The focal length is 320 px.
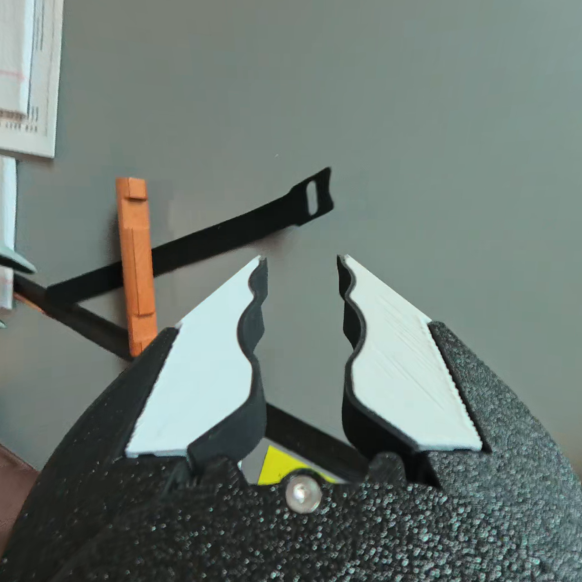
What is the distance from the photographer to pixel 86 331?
0.878 feet

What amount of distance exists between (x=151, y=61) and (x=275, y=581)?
0.269 m

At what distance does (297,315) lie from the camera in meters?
0.197

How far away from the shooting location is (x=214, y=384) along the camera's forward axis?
0.076 meters

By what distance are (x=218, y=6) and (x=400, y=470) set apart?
0.250m

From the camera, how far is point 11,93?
0.848ft

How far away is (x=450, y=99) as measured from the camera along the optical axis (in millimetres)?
153

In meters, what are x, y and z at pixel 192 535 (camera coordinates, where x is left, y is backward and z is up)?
(0.014, -0.047, -0.036)

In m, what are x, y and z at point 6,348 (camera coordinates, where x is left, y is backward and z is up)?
(0.266, -0.310, -0.055)

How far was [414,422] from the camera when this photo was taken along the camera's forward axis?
0.066 meters

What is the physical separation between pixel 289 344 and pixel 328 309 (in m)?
0.035

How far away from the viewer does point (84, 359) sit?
0.272m

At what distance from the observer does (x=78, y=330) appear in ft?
0.889

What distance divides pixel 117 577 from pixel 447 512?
0.048 metres

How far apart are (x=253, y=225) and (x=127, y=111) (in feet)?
0.408

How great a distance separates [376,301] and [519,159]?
0.112 metres

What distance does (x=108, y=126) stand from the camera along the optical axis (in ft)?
0.762

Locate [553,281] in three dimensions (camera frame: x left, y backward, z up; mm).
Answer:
(-126, -145, 4)
